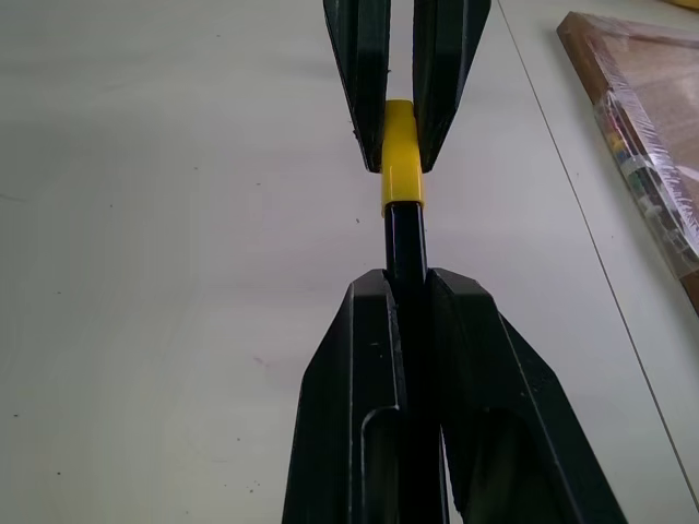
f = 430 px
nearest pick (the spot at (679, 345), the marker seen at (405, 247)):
The marker seen at (405, 247)
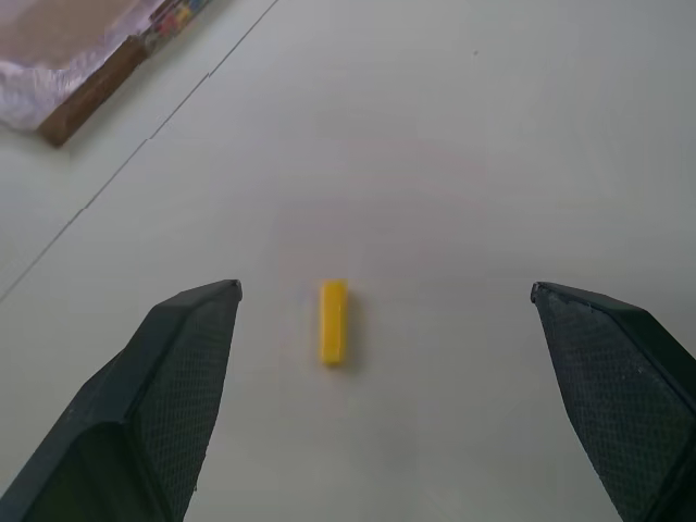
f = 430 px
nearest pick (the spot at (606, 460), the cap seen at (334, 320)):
The spot at (606, 460)
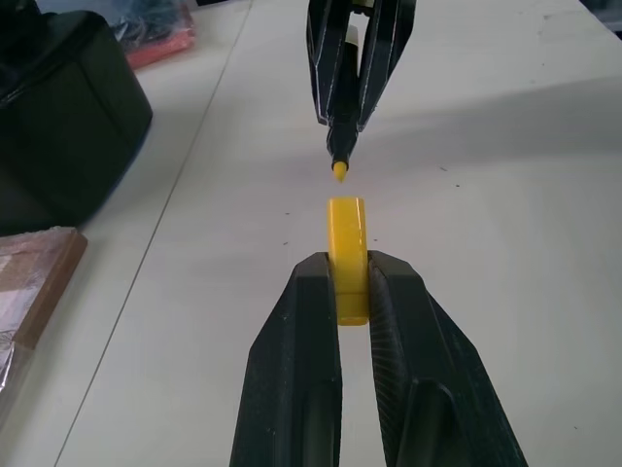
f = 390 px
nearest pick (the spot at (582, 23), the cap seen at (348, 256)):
The cap seen at (348, 256)
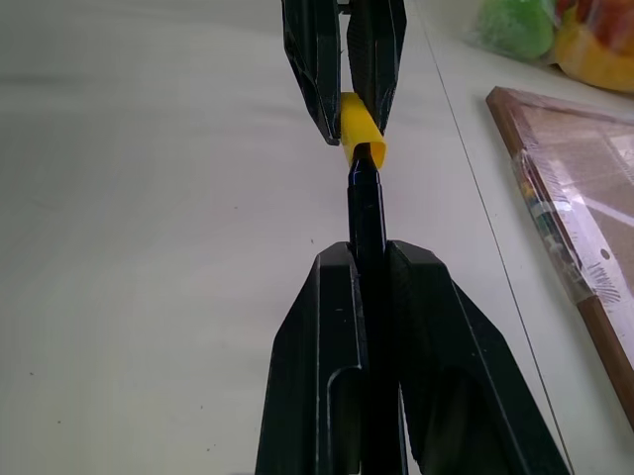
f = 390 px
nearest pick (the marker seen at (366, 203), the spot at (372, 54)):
The marker seen at (366, 203)
